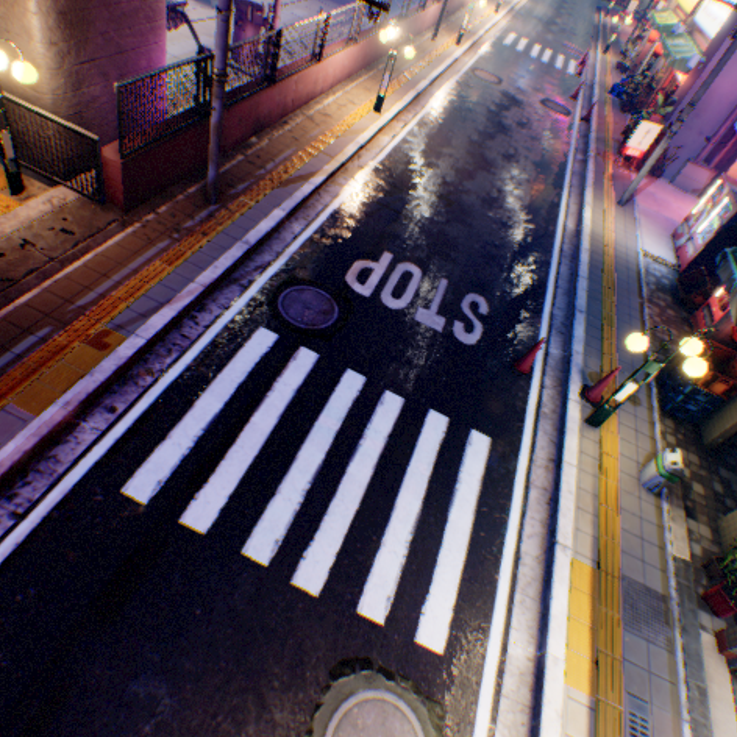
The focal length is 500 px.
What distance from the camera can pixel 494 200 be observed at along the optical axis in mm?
13142

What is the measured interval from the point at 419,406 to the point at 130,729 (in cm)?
502

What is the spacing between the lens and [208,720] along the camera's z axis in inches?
194

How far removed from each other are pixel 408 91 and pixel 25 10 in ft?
38.4

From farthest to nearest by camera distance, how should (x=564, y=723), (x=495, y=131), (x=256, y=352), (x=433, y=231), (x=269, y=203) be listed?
1. (x=495, y=131)
2. (x=433, y=231)
3. (x=269, y=203)
4. (x=256, y=352)
5. (x=564, y=723)

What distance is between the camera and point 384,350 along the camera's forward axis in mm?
8487

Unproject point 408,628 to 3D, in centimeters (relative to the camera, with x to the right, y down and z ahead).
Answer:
(46, 290, 586)

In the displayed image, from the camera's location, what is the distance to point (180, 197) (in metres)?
9.24

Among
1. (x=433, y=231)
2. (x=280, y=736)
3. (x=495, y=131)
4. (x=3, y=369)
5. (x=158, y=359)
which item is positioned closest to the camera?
(x=280, y=736)

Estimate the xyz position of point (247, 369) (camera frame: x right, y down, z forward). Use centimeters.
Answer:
(-178, -2, 748)

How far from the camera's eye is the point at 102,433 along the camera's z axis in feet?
20.7

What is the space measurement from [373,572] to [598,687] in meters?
2.78

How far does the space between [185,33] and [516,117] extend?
73.0ft

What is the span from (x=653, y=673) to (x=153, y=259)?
29.1 ft

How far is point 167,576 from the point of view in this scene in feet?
18.2

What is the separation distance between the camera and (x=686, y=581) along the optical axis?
6.93 m

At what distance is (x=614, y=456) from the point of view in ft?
26.5

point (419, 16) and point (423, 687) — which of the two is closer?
point (423, 687)

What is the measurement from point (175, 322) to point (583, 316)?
799cm

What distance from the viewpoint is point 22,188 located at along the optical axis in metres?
7.86

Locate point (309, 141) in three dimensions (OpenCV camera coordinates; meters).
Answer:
(-1.43, -5.65, 11.99)

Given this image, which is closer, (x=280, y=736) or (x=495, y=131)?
(x=280, y=736)

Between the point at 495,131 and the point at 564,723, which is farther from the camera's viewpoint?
the point at 495,131
